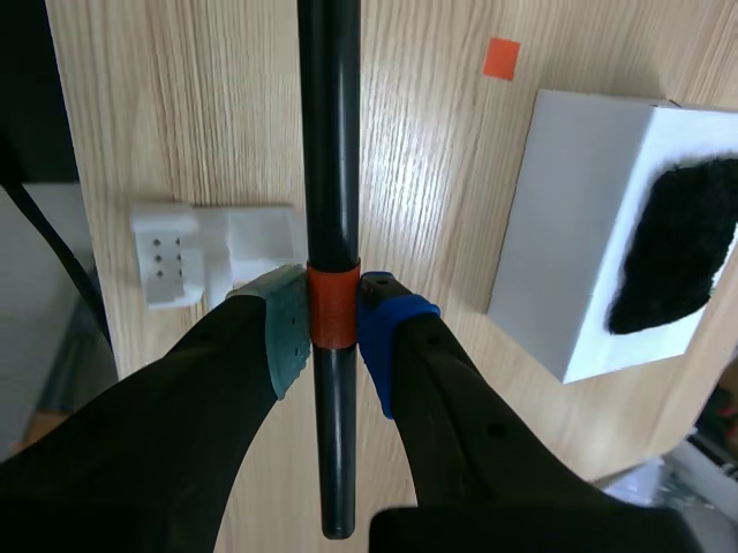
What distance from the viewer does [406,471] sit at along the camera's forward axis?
0.381 meters

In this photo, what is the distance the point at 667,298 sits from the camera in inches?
9.64

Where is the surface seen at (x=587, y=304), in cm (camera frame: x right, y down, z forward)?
(11.2, 1.6, 23.8)

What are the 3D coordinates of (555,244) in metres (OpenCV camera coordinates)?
(0.101, -0.017, 0.255)

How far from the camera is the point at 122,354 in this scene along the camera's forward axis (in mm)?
234

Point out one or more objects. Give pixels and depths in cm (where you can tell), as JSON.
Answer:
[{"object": "orange band", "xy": [331, 304]}, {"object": "box", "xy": [582, 220], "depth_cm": 23.4}, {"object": "white plastic stand", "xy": [209, 252], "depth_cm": 19.2}]

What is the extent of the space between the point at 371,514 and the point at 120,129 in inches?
14.03

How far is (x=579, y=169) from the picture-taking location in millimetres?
234

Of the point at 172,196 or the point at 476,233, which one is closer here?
the point at 172,196

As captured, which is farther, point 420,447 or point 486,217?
point 486,217

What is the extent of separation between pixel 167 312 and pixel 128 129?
93 mm

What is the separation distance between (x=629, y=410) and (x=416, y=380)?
1.611 feet

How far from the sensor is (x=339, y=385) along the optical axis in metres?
0.122

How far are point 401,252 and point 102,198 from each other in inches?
6.22

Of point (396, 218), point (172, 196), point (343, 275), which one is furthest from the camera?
point (396, 218)

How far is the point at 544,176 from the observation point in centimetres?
25.7

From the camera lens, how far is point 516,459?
6.1cm

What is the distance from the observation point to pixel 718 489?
162.5 cm
